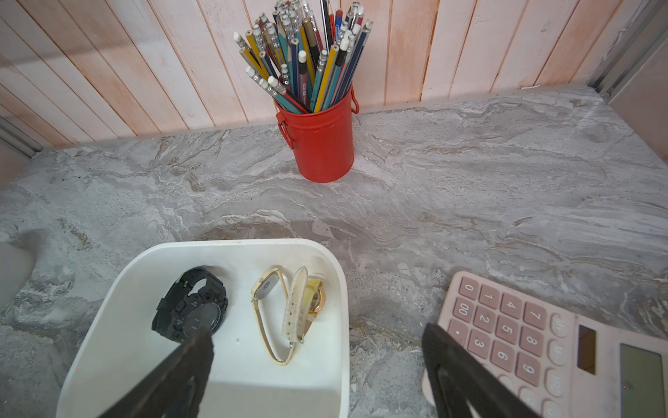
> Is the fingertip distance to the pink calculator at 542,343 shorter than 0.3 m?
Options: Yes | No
Yes
